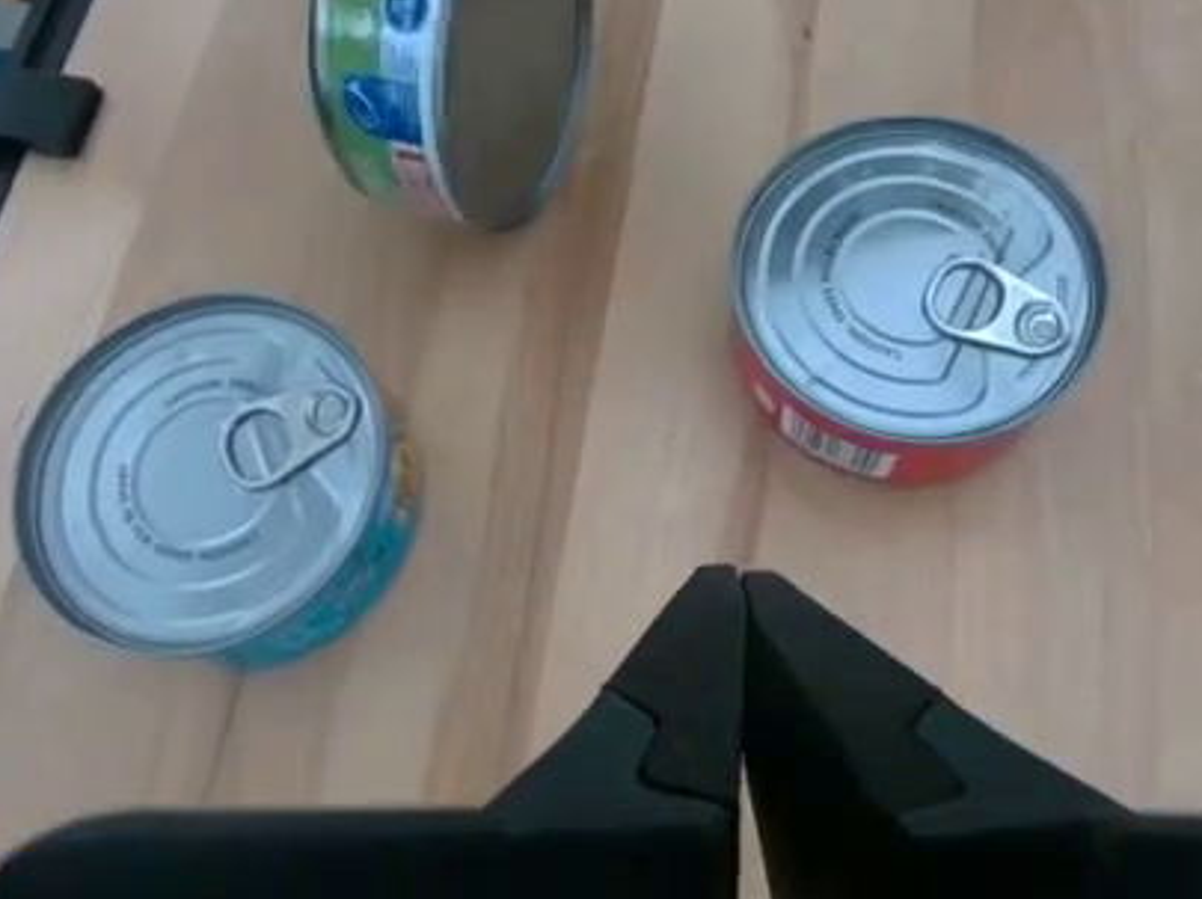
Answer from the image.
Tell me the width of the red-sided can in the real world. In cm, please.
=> I'd put it at 8.5 cm.
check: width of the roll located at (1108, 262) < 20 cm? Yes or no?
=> I'd need a view that shows the roll, and this one doesn't.
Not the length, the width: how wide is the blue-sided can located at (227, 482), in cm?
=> My estimate is 8.7 cm.
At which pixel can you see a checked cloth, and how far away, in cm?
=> I don't see the checked cloth anywhere in the frame.
